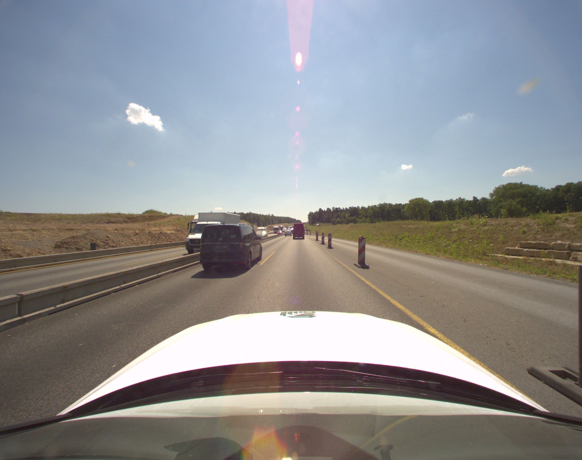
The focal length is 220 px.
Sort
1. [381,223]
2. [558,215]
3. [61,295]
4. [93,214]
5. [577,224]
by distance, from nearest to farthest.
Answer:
[61,295] → [577,224] → [558,215] → [381,223] → [93,214]

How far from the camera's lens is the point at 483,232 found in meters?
15.0

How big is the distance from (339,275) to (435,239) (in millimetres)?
15565

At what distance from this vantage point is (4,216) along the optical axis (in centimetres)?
5084

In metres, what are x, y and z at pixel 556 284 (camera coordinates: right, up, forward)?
(6.95, -1.46, 5.78)

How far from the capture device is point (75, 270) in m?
8.90

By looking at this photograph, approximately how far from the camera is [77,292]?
4665mm

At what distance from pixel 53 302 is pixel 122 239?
71.2 feet

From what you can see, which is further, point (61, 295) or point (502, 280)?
point (502, 280)

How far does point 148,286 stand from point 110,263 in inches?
279

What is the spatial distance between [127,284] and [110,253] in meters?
10.3

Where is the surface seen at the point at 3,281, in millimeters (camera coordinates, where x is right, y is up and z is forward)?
(-9805, -1735, 7314)

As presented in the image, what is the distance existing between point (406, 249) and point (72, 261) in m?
20.7

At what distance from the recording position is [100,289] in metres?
5.22

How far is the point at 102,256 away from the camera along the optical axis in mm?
13052

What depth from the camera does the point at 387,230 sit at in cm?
3034

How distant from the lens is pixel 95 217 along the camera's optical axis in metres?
59.6

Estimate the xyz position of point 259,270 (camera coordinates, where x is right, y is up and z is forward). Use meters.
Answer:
(-1.38, -1.59, 8.37)

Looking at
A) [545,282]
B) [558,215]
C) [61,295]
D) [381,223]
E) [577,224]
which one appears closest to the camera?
[61,295]

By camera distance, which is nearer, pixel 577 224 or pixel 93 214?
pixel 577 224

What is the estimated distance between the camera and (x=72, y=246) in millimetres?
17743

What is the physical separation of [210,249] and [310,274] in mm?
3399
